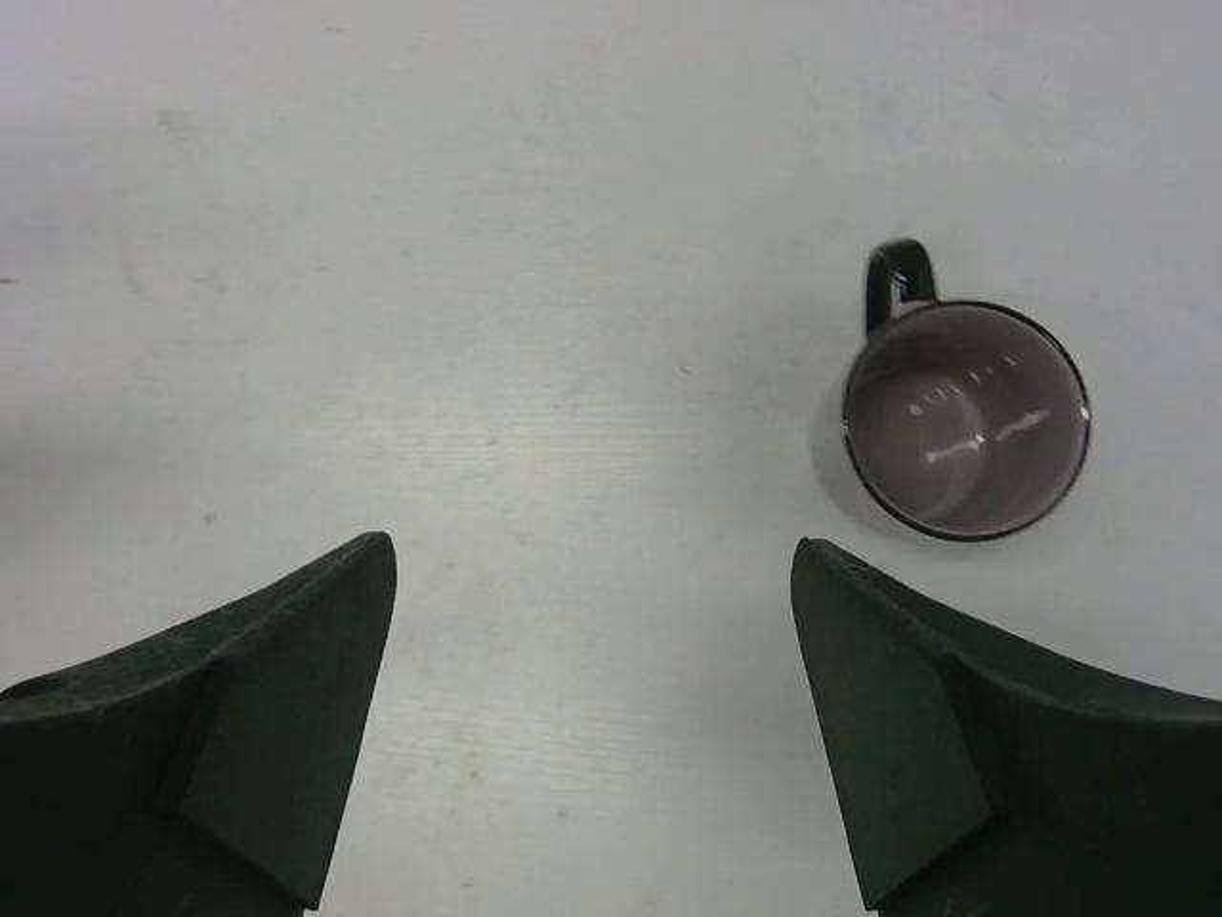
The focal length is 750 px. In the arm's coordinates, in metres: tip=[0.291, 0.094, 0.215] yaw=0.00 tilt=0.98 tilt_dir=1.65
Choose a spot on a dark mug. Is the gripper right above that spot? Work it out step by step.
Dark mug: at (965, 409)
Where the gripper would land: (648, 544)
Gap right in the image ≈ 0.147 m
Gap up in the image ≈ 0.063 m
Image right, in the arm's axes = (cos(yaw), sin(yaw)) = (cos(0.00), sin(0.00)) = (1.000, 0.000)
Image up, in the arm's axes = (-sin(yaw), cos(yaw)) = (0.000, 1.000)
Move = gap right × image right + gap up × image up = 0.147 × (1.000, 0.000) + 0.063 × (0.000, 1.000) = (0.147, 0.063) m
Goal = tip + move = (0.291, 0.094) + (0.147, 0.063) = (0.438, 0.157) m
Distance to move = √(0.147² + 0.063²) = 0.160 m
Lined up (within 0.02 m)? 0.160 ≥ 0.02, so no
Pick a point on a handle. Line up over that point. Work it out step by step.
Handle: at (902, 262)
Where the gripper would land: (648, 544)
Gap right in the image ≈ 0.102 m
Gap up in the image ≈ 0.109 m
Image right, in the arm's axes = (cos(yaw), sin(yaw)) = (cos(0.00), sin(0.00)) = (1.000, 0.000)
Image up, in the arm's axes = (-sin(yaw), cos(yaw)) = (0.000, 1.000)
Move = gap right × image right + gap up × image up = 0.102 × (1.000, 0.000) + 0.109 × (0.000, 1.000) = (0.102, 0.109) m
Goal = tip + move = (0.291, 0.094) + (0.102, 0.109) = (0.393, 0.203) m
Distance to move = √(0.102² + 0.109²) = 0.149 m
Already lined up (within 0.02 m)? 0.149 ≥ 0.02, so no
